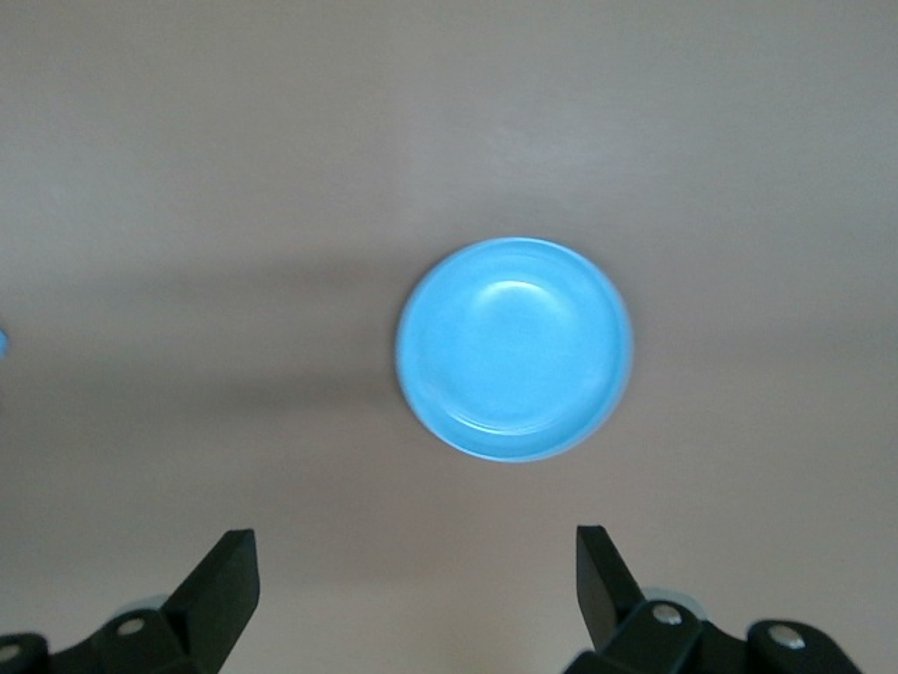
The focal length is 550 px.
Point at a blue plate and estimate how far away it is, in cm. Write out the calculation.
Position in the image: (515, 337)
Endpoints: (399, 333), (628, 365)
Apparent size = √((628 - 399)² + (365 - 333)²) = 231 px
True size ≈ 19.9 cm
Distance = focal length × true size / apparent size = 550 × 19.9 / 231 = 47.4 cm
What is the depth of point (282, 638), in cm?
54.7
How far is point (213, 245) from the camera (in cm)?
45.9
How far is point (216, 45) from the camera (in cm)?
42.5
